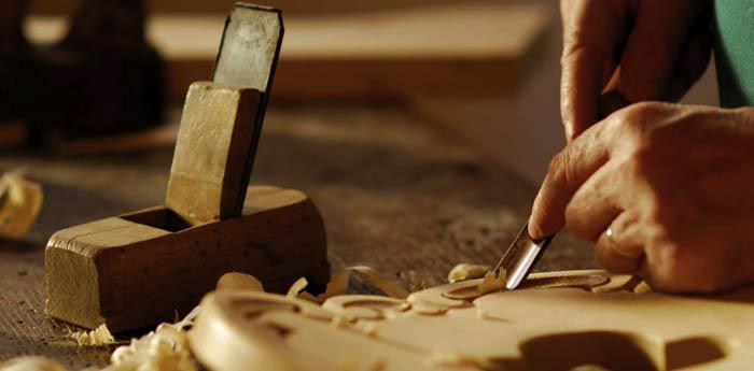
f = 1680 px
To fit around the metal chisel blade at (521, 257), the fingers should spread 18 mm.
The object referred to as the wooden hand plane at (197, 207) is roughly 212 mm long.
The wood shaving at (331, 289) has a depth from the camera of 1026 mm.
